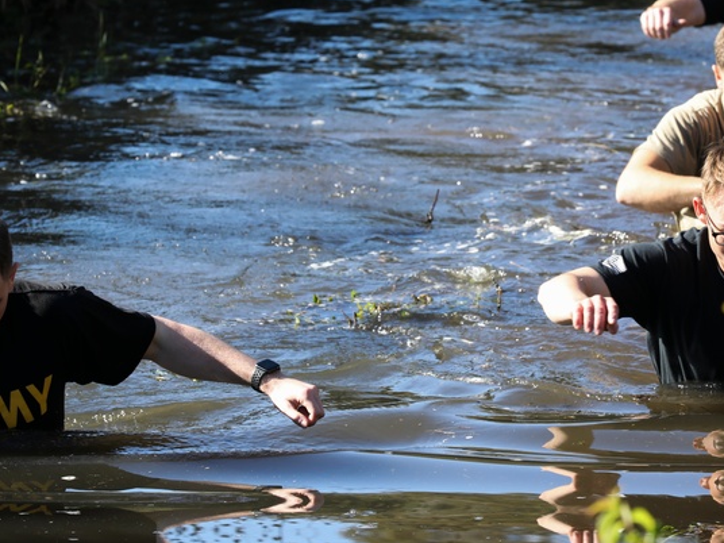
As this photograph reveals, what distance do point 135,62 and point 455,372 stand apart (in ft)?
41.3

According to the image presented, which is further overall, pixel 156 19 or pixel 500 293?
pixel 156 19

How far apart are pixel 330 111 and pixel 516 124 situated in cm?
142

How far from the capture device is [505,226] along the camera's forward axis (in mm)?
18460

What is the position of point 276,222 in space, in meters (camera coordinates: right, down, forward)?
(-0.45, -0.26, 18.66)

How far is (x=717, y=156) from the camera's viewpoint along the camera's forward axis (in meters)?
11.5

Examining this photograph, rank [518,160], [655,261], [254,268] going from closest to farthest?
[655,261] < [254,268] < [518,160]

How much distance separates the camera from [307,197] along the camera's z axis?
1964 centimetres

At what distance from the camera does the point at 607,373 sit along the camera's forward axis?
14.1 meters

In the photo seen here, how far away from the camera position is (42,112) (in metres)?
23.3

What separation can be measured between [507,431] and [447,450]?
396mm

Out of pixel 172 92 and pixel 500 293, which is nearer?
pixel 500 293

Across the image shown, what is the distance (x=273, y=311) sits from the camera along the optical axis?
16.0 m

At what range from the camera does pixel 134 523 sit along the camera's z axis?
1041 cm

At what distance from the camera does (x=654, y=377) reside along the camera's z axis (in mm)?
13834

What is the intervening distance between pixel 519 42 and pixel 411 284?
1074cm

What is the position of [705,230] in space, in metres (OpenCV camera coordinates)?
(1.14, -0.14, 11.92)

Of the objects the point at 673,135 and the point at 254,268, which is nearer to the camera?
the point at 673,135

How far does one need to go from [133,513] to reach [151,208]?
338 inches

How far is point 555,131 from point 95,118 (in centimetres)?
303

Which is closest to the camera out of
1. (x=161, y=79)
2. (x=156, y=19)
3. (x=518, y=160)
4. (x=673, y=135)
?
(x=673, y=135)

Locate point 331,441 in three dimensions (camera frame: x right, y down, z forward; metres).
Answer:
(-0.10, 0.58, 12.22)

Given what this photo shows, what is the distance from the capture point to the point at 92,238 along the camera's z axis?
1802 cm
